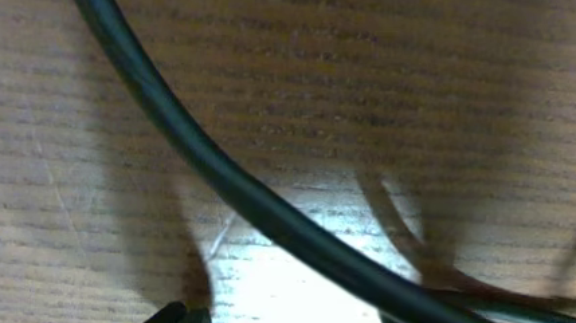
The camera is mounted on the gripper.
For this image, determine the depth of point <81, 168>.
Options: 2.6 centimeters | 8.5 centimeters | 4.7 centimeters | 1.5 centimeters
8.5 centimeters
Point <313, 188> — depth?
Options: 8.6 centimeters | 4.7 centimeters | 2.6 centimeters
8.6 centimeters
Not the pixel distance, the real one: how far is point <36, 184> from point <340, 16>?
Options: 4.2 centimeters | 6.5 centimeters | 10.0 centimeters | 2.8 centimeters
6.5 centimeters
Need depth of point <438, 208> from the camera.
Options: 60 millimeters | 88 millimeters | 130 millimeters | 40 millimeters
88 millimeters
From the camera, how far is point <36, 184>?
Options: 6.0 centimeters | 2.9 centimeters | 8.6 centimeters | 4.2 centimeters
8.6 centimeters
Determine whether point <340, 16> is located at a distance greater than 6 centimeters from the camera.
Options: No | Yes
Yes
